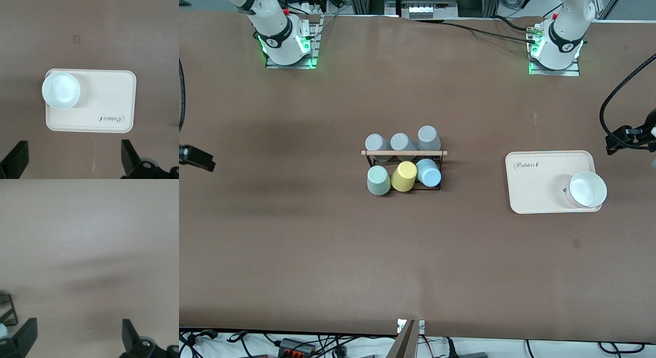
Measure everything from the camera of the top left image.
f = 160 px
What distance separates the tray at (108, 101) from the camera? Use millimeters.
545 mm.

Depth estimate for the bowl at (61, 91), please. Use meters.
0.530 m.

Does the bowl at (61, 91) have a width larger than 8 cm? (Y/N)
Y.

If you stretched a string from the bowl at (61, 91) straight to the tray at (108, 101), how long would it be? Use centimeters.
16.7 cm.

